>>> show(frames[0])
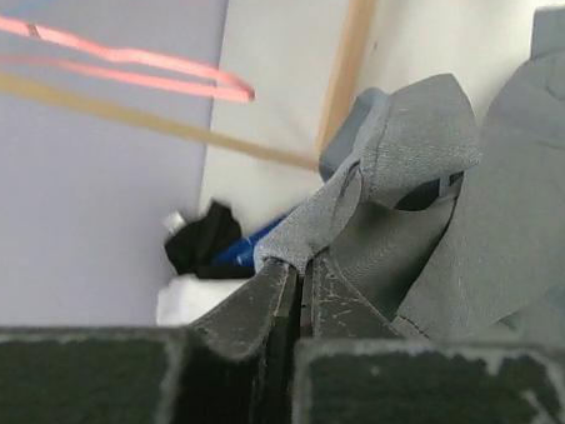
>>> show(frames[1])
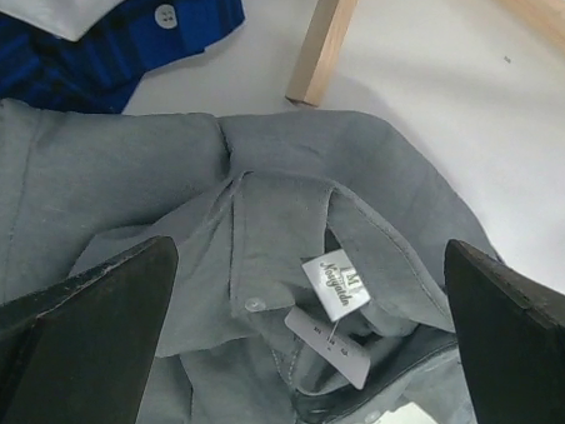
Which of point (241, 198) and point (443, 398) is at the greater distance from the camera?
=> Point (443, 398)
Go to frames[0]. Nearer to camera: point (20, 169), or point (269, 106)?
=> Point (20, 169)
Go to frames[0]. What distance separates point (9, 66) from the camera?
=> 57.1 cm
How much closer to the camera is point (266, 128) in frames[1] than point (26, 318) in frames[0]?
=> 37.1 cm
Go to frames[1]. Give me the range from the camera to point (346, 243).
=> 22.2 cm
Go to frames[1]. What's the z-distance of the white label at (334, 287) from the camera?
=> 23.9 cm
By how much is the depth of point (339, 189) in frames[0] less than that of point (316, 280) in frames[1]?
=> 8.8 cm
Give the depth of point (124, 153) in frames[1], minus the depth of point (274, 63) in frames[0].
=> -51.3 cm
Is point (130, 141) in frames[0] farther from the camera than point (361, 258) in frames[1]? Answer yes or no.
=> Yes
